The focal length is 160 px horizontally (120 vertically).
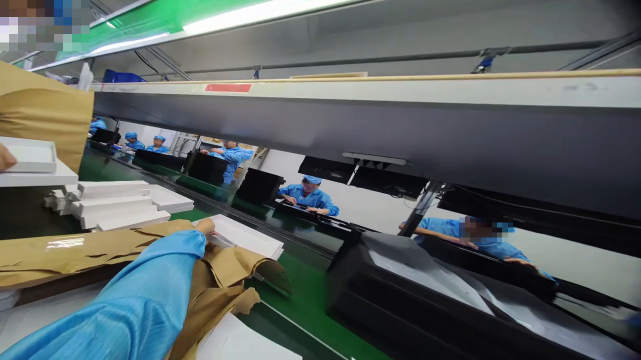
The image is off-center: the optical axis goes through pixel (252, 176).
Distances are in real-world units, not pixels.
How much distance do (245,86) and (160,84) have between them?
0.392 m

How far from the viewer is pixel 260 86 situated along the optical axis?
1.375ft

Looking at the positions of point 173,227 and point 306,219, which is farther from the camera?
point 306,219

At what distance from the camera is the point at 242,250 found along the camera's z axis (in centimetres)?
40.9

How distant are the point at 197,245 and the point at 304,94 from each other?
1.764 ft

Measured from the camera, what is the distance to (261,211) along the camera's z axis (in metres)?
1.622

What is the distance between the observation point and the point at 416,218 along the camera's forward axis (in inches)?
38.81

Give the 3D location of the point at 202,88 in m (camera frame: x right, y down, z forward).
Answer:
(-0.162, -0.383, 0.509)

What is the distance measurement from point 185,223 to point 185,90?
597 millimetres

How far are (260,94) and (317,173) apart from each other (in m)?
0.935

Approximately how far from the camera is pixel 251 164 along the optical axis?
258.2cm

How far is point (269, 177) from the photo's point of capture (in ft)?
4.787

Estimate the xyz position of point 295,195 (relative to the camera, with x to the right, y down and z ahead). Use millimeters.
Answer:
(441, 258, 1579)

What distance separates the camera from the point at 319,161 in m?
1.203

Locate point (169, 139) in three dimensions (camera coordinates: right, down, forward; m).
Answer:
(-2.158, -1.277, 4.083)

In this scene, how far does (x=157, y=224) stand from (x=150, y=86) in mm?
701

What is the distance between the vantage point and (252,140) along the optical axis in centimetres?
150.5

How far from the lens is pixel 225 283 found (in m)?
0.319

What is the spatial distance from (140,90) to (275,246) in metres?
0.985
